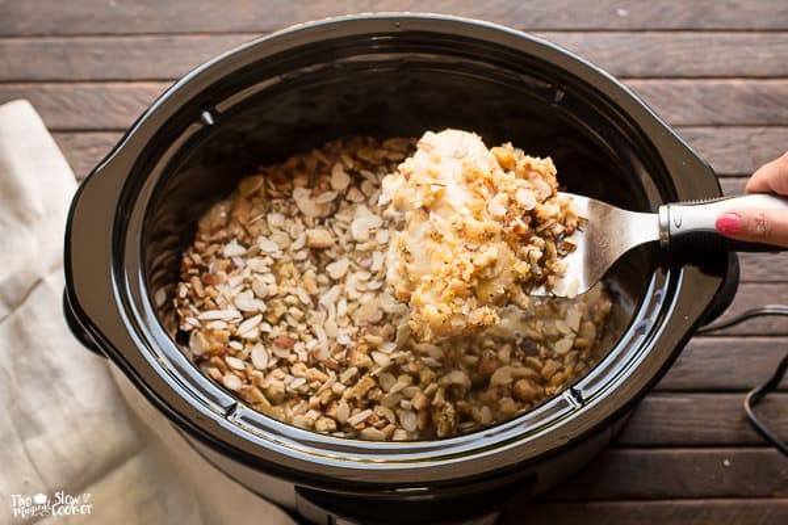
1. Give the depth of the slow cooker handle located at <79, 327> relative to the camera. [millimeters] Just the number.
736
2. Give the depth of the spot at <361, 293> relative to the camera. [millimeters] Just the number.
809
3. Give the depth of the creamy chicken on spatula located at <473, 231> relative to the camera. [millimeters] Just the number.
723
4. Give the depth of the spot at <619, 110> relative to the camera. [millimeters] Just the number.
759
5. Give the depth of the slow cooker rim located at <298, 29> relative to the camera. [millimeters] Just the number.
791
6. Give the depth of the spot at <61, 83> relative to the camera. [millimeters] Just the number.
932
